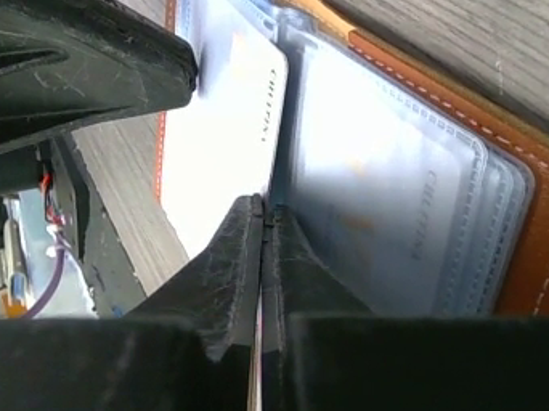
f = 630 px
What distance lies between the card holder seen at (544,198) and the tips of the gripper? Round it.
3 inches
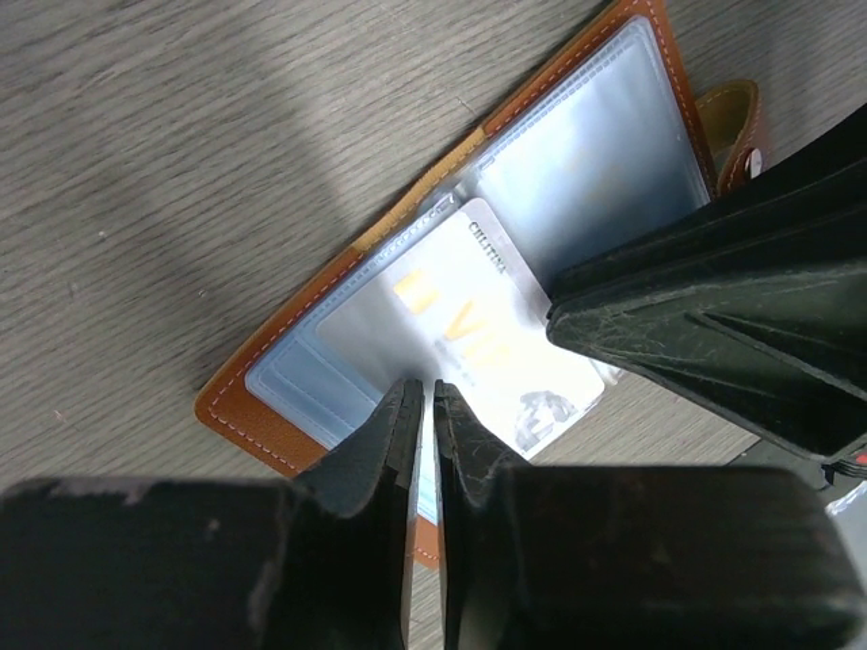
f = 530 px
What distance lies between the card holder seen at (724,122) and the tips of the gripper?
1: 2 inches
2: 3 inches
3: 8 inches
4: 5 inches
4: 5 inches
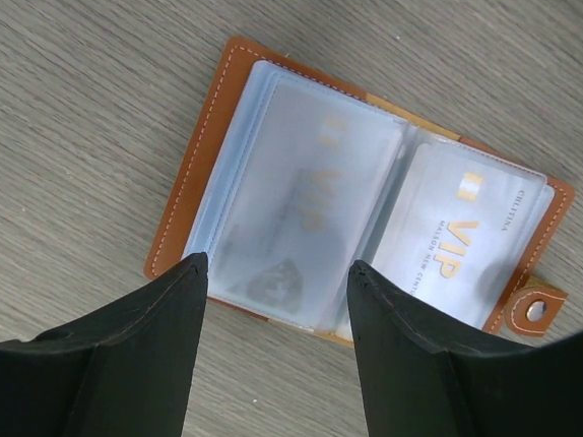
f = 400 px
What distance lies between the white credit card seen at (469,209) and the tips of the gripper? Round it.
3 inches
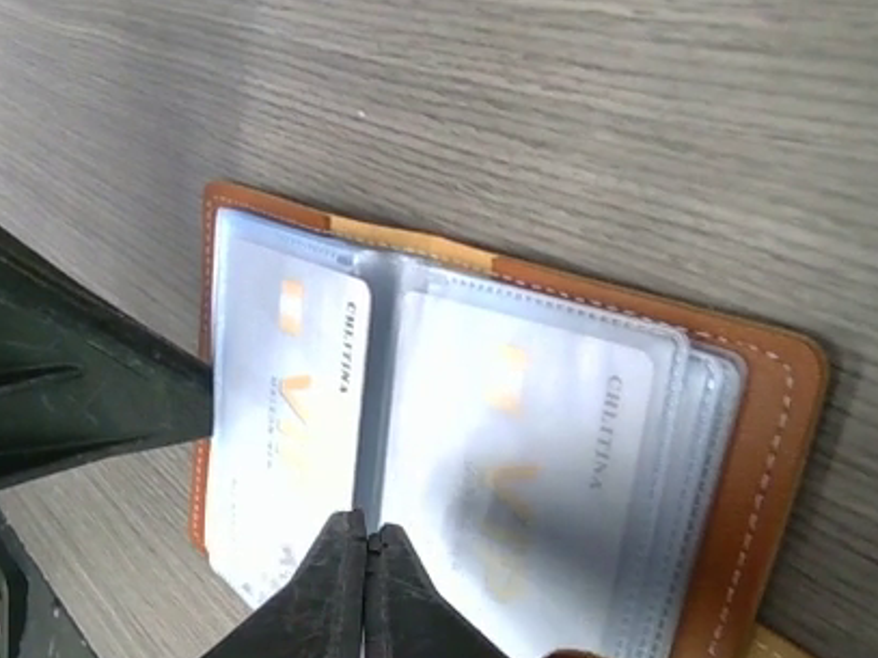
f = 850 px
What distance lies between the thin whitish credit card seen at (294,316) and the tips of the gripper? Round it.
2 inches
